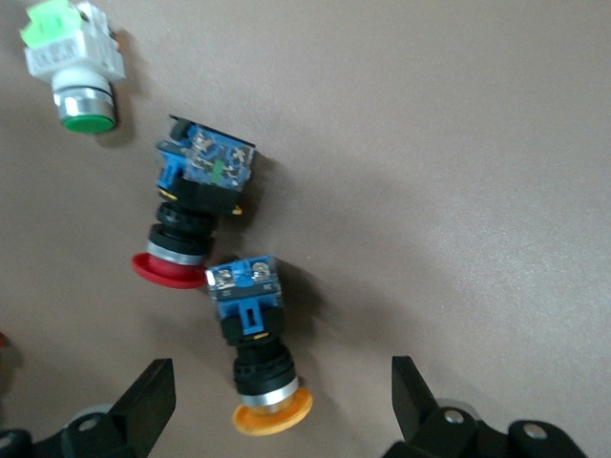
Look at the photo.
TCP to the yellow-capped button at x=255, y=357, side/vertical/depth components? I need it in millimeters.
Left: 12 mm; up: 3 mm; forward: 0 mm.
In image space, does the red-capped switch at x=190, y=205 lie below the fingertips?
No.
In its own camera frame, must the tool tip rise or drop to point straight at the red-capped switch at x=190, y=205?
Up.
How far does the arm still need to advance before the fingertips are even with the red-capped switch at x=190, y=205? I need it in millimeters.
12 mm.
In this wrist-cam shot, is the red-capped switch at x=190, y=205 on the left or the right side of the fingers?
Left.
